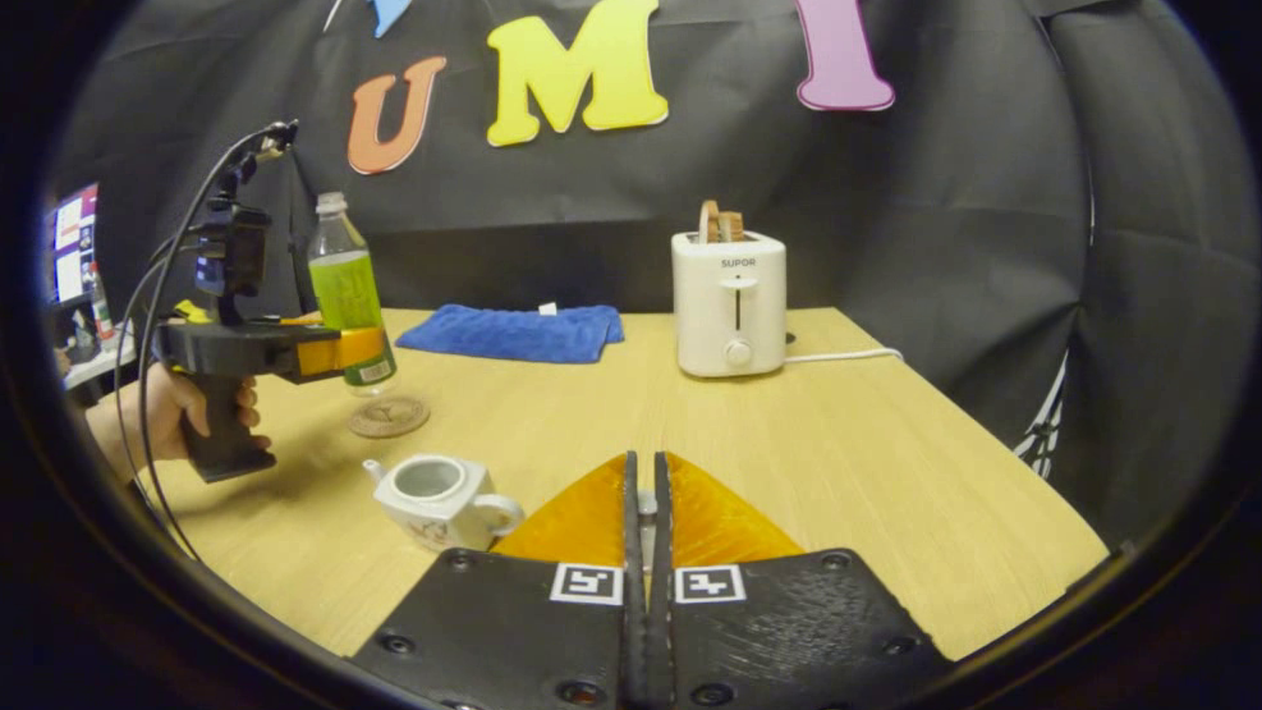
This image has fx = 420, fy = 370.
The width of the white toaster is 12.6 cm.
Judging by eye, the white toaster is 44.3 cm from the camera.
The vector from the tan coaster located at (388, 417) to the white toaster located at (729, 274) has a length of 40.4 cm.
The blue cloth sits 62.8 cm from the camera.
